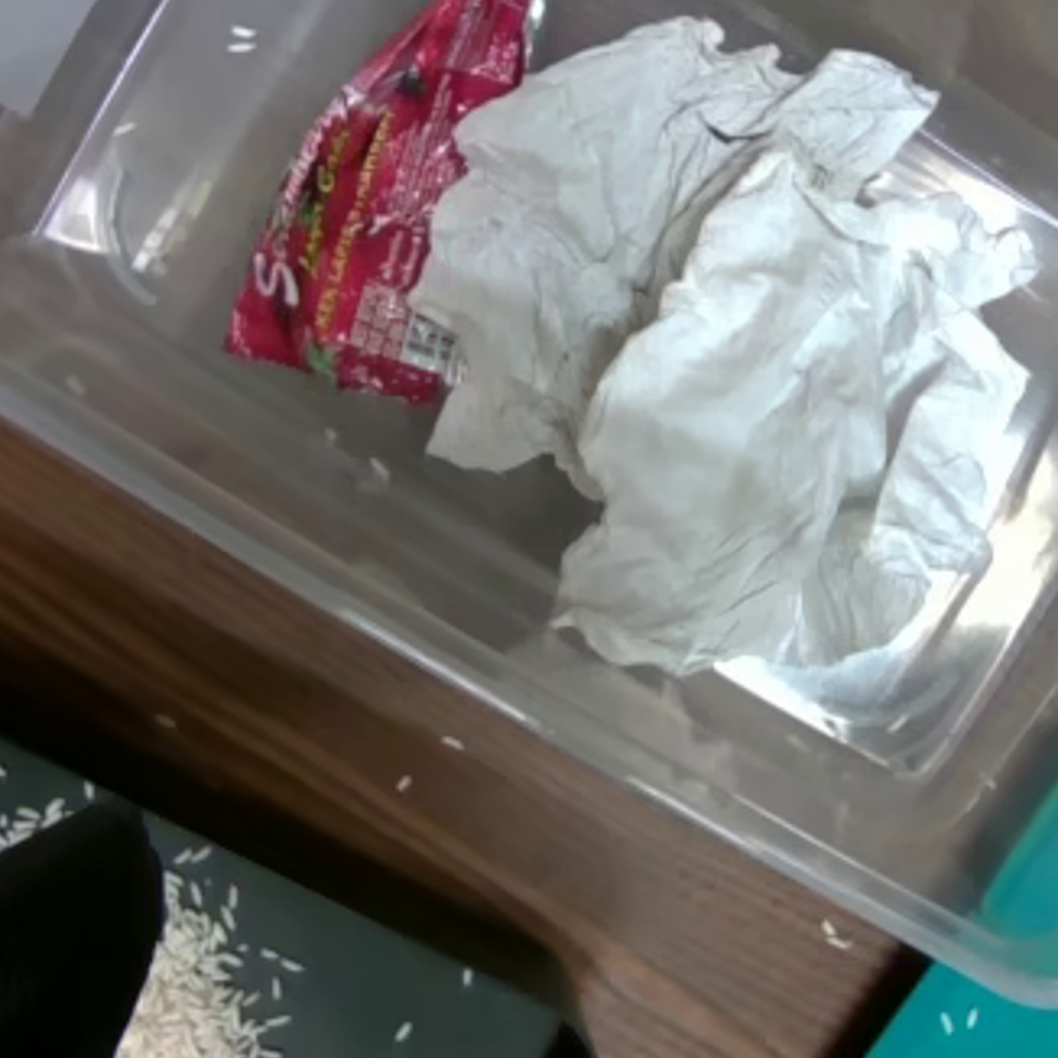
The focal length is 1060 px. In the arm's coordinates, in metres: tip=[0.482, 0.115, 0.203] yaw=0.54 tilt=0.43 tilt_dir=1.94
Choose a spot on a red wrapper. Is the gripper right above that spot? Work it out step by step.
Red wrapper: pixel (378, 212)
Where the gripper would land: (606, 609)
Gap right in the picture: about -0.057 m
Gap up in the picture: about 0.099 m
Picture right, in the arm's axes = (cos(yaw), sin(yaw)) = (cos(0.54), sin(0.54)) = (0.858, 0.514)
Picture up, in the arm's axes = (-sin(yaw), cos(yaw)) = (-0.514, 0.858)
Move = gap right * picture right + gap up * picture up = -0.057 * (0.858, 0.514) + 0.099 * (-0.514, 0.858) = (-0.100, 0.056) m
Target = tip + move = (0.482, 0.115) + (-0.100, 0.056) = (0.382, 0.171) m
Length of the move = sqrt((-0.100)^2 + 0.056^2) = 0.115 m
Lined up (within 0.02 m)? 0.115 >= 0.02, so no
